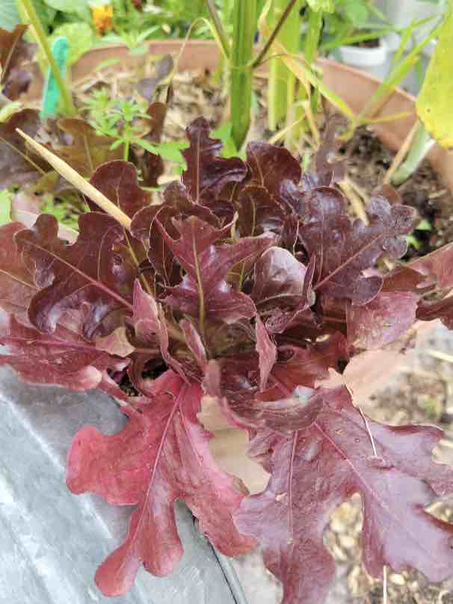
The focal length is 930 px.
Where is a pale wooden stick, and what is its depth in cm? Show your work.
Position in the image: (78, 182)
Edges: (16, 129), (130, 225)
Size in pixels = sqrt((130 - 16)**2 + (225 - 129)**2) = 149 px
Real size ~ 10.2 cm
Distance from the camera = focal length * real size / size in pixels = 930 * 10.2 / 149 = 63.7 cm
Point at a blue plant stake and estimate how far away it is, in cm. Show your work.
Position in the image: (51, 81)
Edges: (46, 116), (63, 37)
Size in pixels = sqrt((63 - 46)**2 + (116 - 37)**2) = 81 px
Real size ~ 7.2 cm
Distance from the camera = focal length * real size / size in pixels = 930 * 7.2 / 81 = 82.7 cm
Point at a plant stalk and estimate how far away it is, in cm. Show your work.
Position in the image: (414, 155)
Edges: (397, 185), (427, 131)
Size in pixels = sqrt((427 - 397)**2 + (185 - 131)**2) = 62 px
Real size ~ 5.9 cm
Distance from the camera = focal length * real size / size in pixels = 930 * 5.9 / 62 = 88.5 cm
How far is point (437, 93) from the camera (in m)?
0.756
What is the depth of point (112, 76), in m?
1.009
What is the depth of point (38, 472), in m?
0.653
